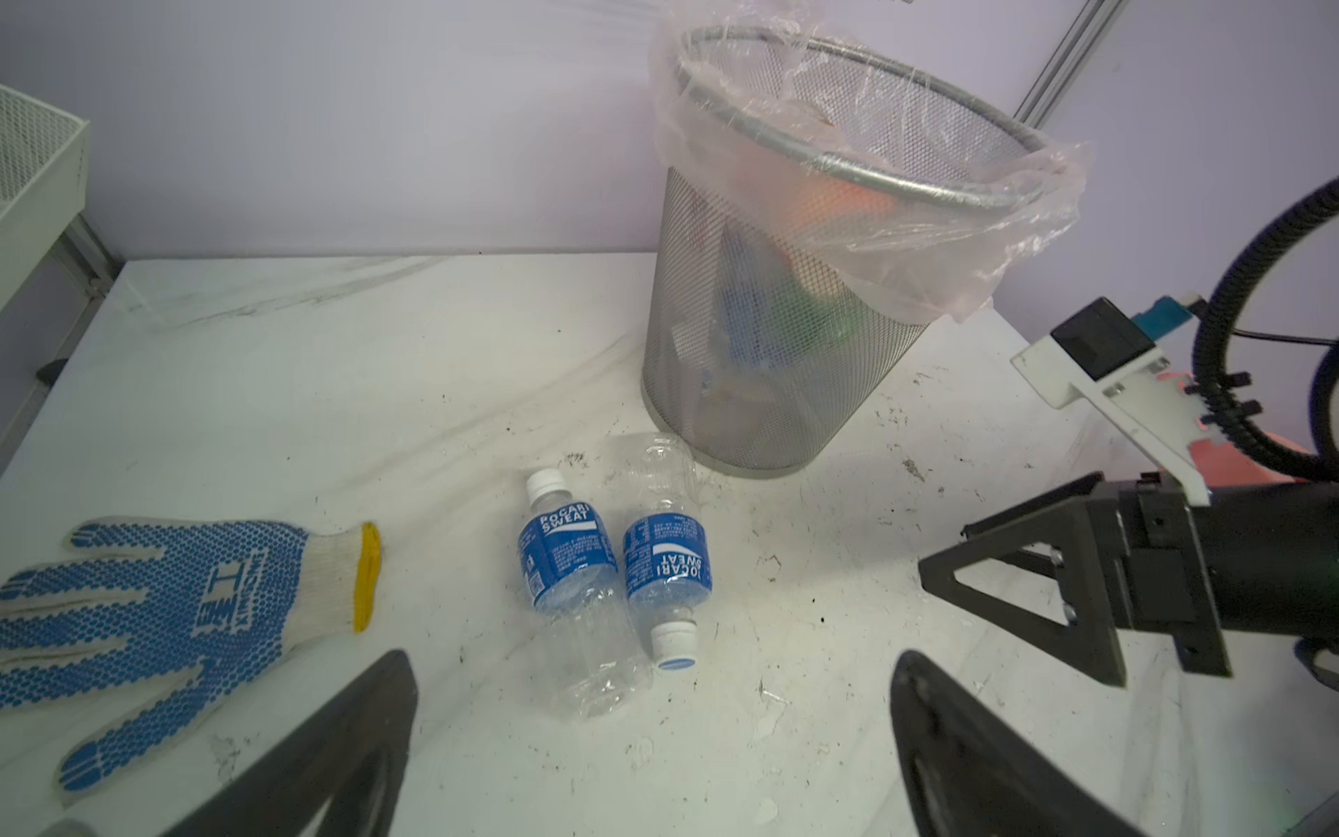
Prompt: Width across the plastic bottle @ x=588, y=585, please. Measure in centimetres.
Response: To grasp the plastic bottle @ x=588, y=585, the gripper must open about 5.9 cm.

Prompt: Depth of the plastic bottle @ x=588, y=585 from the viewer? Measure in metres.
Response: The z-distance from the camera to the plastic bottle @ x=588, y=585 is 0.312 m.

